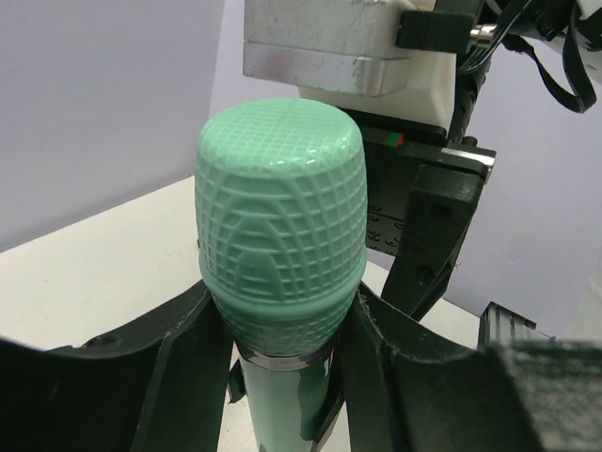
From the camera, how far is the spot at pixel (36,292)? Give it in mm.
505mm
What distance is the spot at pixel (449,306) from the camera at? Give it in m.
0.723m
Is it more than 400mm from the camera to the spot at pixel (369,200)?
No
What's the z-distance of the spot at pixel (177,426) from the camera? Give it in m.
0.079m
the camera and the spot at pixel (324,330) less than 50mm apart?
No
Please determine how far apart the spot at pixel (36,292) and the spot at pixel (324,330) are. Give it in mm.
551mm
